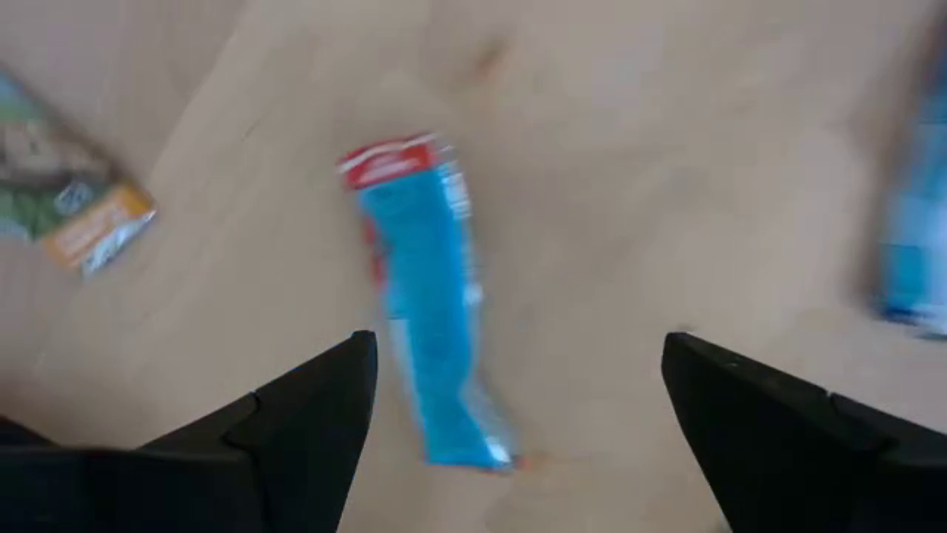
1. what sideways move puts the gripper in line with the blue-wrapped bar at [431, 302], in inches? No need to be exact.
left 1 inch
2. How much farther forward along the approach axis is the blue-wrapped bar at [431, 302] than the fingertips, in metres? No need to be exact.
approximately 0.06 metres
